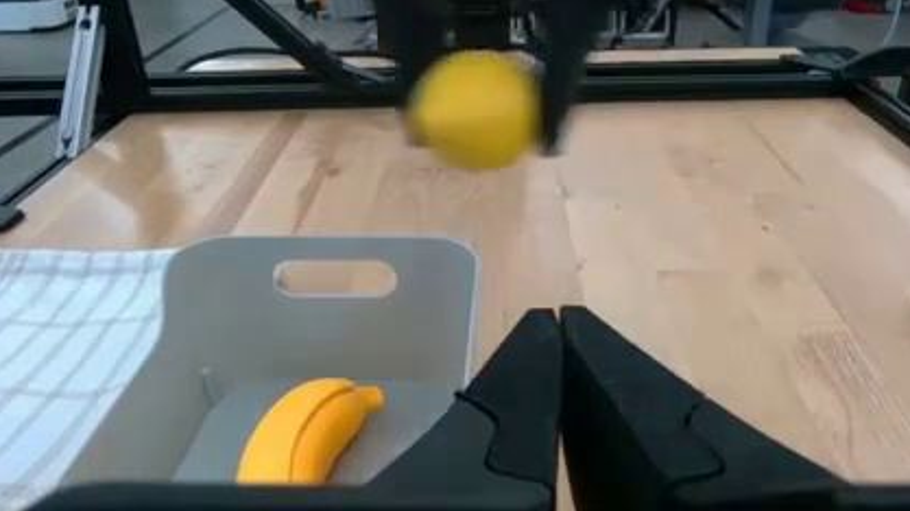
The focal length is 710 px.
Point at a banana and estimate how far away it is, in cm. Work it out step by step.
Pixel: (310, 426)
Opposite edges: (272, 408), (337, 456)
Apparent span = sqrt((337 - 272)**2 + (456 - 408)**2) = 81 px
True span ~ 3.3 cm
Depth = focal length * true span / apparent span = 710 * 3.3 / 81 = 28.9 cm
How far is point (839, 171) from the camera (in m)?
0.55
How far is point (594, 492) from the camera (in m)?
0.08
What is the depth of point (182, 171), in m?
0.58
